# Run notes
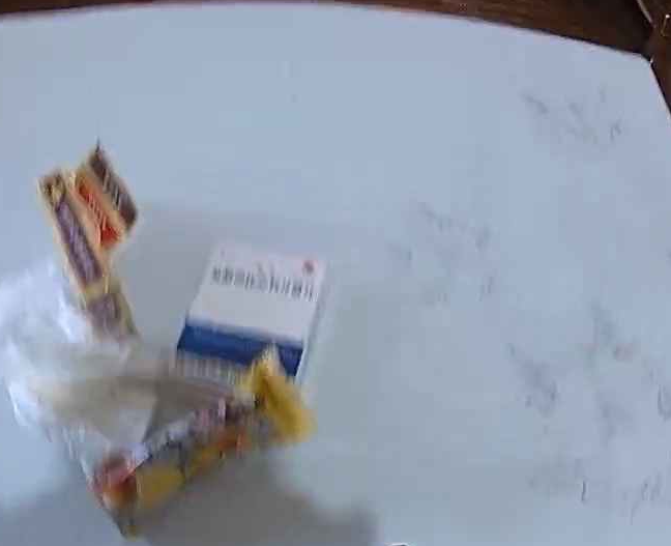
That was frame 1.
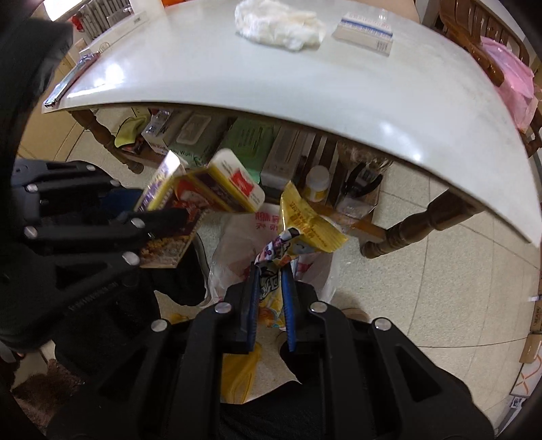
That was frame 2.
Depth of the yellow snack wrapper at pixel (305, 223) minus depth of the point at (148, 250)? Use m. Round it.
Approx. -0.03 metres
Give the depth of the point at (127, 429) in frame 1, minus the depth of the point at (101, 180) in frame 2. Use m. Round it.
0.16 metres
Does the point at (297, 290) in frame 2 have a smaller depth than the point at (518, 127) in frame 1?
Yes
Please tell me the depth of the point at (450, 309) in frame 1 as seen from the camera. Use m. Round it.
Approx. 0.33 metres
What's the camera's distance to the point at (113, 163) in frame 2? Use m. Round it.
Approx. 0.76 metres
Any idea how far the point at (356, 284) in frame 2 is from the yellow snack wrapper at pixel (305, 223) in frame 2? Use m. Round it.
Approx. 0.56 metres
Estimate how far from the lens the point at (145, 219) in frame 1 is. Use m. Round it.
Approx. 0.36 metres
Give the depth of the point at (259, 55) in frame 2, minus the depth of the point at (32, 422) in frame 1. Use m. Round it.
-0.12 metres
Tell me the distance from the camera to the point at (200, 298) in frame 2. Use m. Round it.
Approx. 0.47 metres
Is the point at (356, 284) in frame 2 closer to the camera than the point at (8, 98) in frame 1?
No
